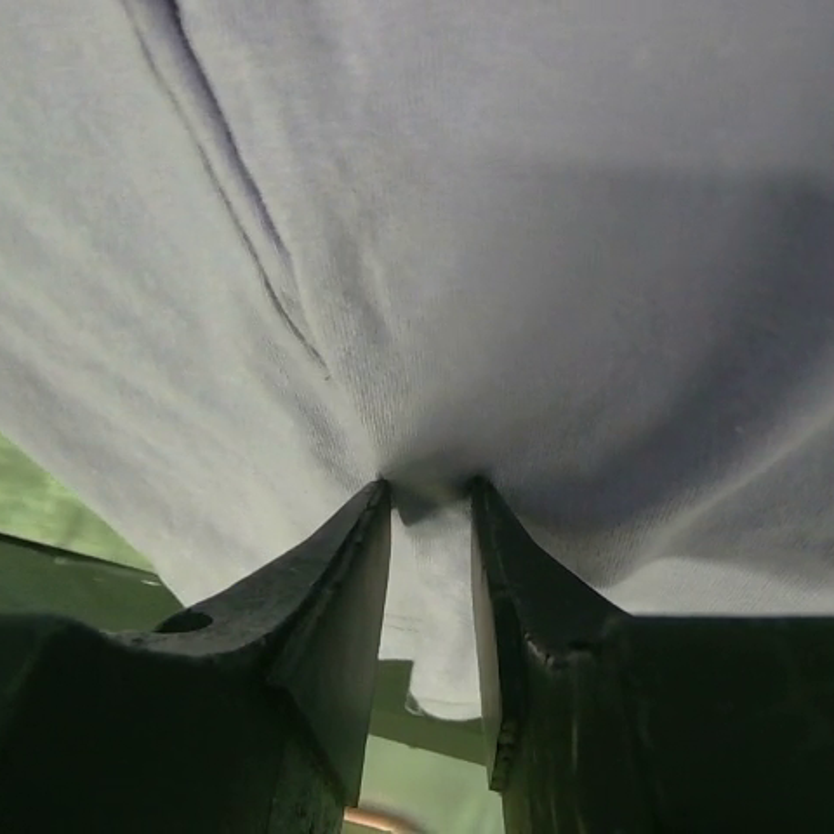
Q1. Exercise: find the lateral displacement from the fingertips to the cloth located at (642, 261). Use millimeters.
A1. right 34 mm

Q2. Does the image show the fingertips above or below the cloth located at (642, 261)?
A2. below

